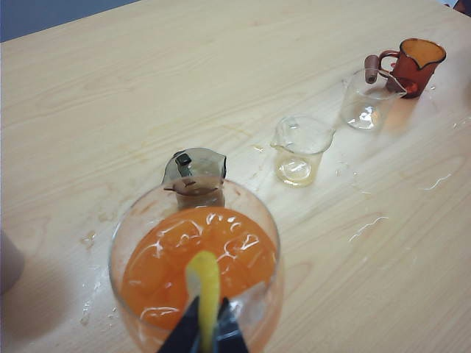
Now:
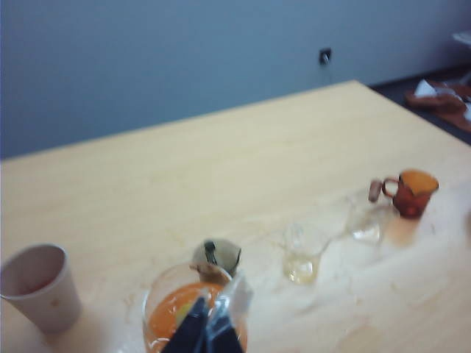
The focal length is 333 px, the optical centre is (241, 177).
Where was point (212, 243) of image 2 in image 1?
[186, 155]
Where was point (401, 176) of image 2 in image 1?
[402, 47]
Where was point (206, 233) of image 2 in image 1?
[173, 144]
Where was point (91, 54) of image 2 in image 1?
out of view
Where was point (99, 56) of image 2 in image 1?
out of view
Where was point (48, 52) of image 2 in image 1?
out of view
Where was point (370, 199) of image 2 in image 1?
[368, 79]
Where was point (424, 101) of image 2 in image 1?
out of view
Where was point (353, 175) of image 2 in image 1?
[338, 55]
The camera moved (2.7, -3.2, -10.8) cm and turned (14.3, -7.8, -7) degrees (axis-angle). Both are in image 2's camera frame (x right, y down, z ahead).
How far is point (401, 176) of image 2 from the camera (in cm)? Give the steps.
In image 1: (402, 47)
Lens distortion: small
With the camera's turn undone = (402, 47) rotated by (-14.3, 7.8, 7) degrees = (461, 153)
Parallax in x = 461 - 401 = 60 px
Pixels from centre = 461 - 241 = 220 px
Depth = (focal length · move right - pixels from centre · move ahead) / parallax = (333 · 2.7 - 220 · (-10.8)) / 60 = (899.1 - (-2376)) / 60 = 3275.1 / 60 = 54.6 cm
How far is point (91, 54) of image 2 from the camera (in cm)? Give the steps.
In image 1: out of view, so can't triangulate
Depth by eye ≈ 163.1 cm
